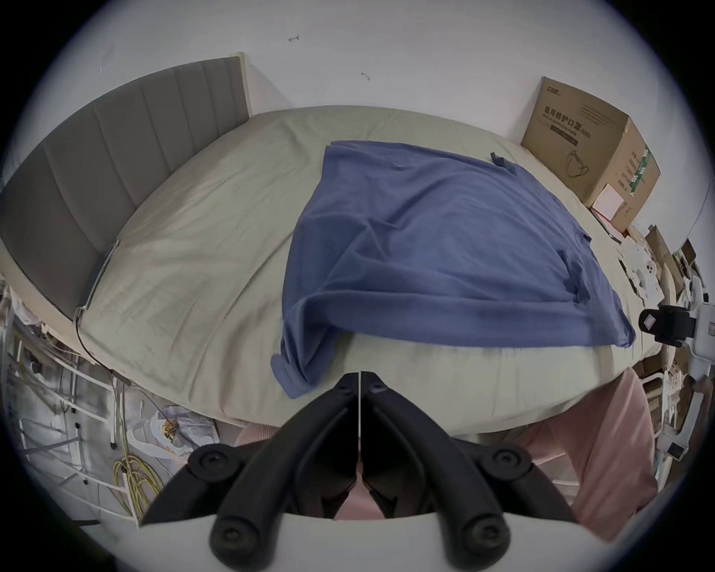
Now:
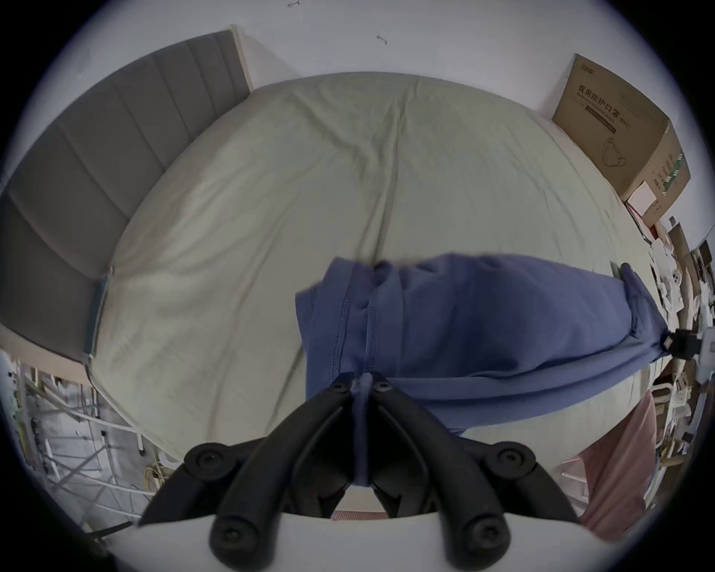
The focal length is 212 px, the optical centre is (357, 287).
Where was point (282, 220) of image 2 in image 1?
[260, 205]
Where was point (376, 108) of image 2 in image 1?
[347, 134]
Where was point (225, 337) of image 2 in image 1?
[204, 275]
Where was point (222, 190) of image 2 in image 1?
[219, 188]
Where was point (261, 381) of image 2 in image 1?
[223, 300]
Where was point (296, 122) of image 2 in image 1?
[282, 143]
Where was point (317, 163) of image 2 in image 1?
[292, 171]
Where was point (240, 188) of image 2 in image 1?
[232, 187]
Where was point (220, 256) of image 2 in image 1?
[211, 227]
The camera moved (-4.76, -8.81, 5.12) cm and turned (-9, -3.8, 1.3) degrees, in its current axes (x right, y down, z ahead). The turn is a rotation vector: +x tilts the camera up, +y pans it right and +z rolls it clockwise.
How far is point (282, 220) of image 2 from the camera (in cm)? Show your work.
Match in image 1: (260, 205)
Lens distortion: too large to triangulate
Estimated depth ≈ 21.7 cm
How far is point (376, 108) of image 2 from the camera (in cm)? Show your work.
Match in image 1: (347, 134)
Lens distortion: too large to triangulate
Estimated depth ≈ 34.7 cm
